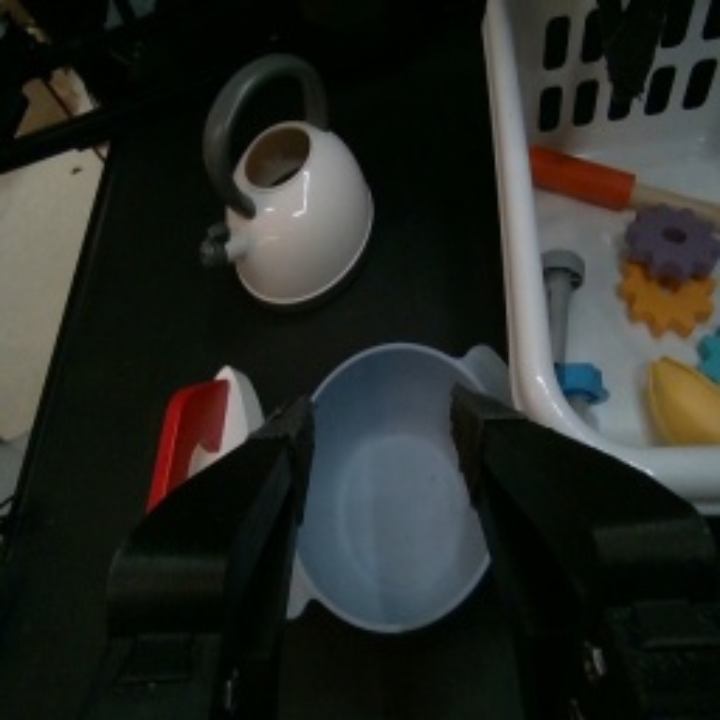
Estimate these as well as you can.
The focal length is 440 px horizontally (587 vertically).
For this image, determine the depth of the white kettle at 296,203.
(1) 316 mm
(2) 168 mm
(1)
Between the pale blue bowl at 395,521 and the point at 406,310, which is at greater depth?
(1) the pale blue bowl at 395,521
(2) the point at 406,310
(2)
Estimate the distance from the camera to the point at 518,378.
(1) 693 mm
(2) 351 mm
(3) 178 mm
(3)
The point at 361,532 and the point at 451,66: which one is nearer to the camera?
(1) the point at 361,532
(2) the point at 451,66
(1)
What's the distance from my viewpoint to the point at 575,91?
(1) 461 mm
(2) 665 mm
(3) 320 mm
(3)
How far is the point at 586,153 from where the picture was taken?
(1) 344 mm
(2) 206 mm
(1)
